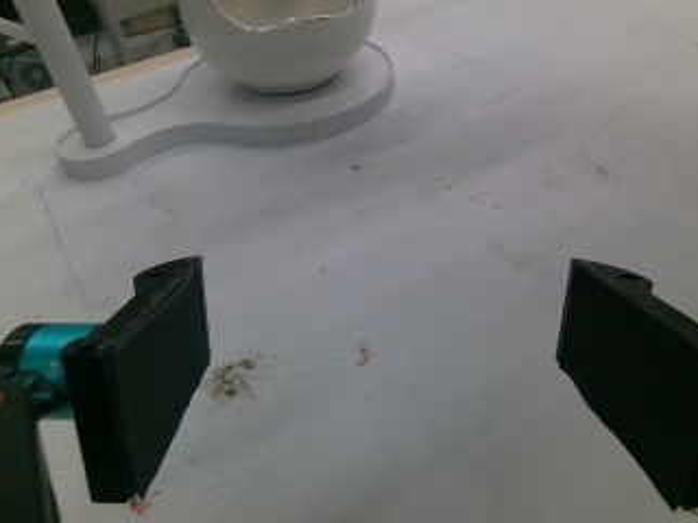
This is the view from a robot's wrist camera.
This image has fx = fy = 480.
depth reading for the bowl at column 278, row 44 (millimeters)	291
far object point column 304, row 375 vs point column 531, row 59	point column 531, row 59
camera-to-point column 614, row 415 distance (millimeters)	87
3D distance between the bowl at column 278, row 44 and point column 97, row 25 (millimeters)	1792
